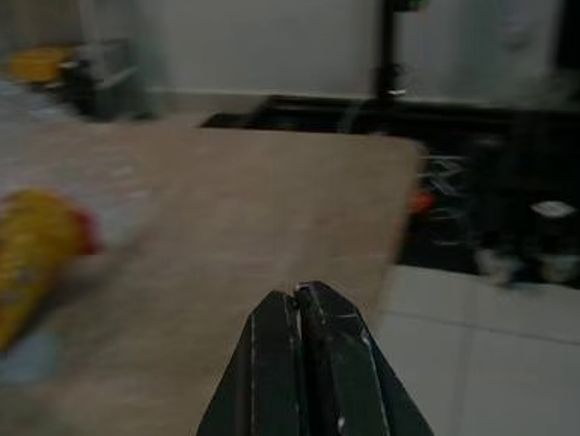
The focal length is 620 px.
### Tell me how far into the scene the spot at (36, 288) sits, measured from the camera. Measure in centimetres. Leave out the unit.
28.6

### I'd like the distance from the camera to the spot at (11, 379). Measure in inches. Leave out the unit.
9.6

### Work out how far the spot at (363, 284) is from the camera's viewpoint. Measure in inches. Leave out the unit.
11.4

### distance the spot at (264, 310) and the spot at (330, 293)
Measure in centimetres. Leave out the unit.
1.1

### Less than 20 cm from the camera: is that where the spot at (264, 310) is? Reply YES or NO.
YES.

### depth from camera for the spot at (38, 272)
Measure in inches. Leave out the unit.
11.4

